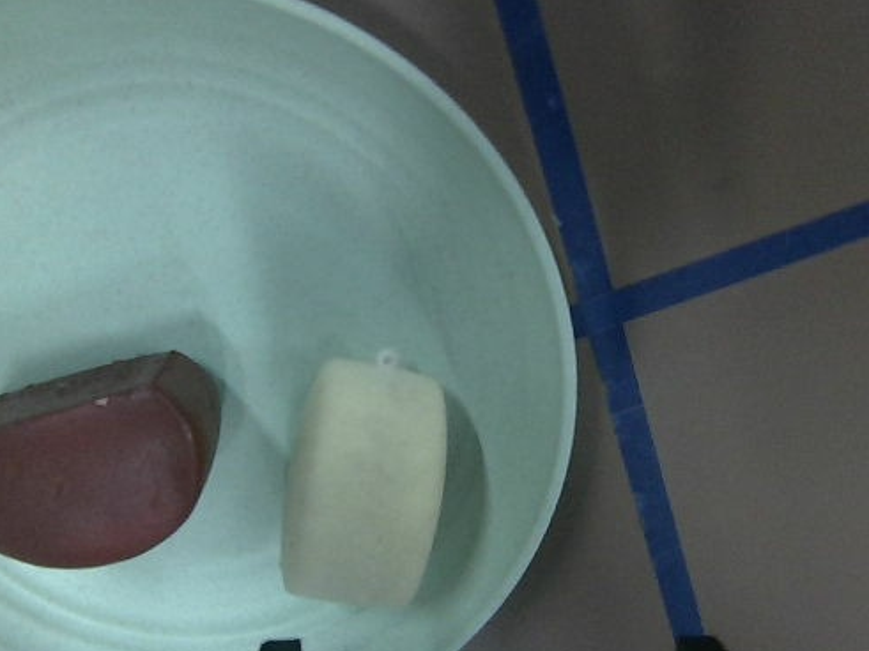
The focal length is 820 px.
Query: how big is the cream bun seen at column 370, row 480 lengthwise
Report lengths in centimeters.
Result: It measures roughly 6.5 centimeters.
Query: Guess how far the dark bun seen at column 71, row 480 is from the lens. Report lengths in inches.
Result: Maybe 7.3 inches.
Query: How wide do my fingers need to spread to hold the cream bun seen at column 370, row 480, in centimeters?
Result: The cream bun seen at column 370, row 480: about 3.9 centimeters.
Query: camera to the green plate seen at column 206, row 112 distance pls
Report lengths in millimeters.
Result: That's 196 millimeters.
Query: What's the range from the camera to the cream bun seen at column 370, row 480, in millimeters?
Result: Roughly 209 millimeters.
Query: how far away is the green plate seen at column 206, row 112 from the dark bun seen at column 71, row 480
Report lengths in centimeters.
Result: It comes to 9.2 centimeters.
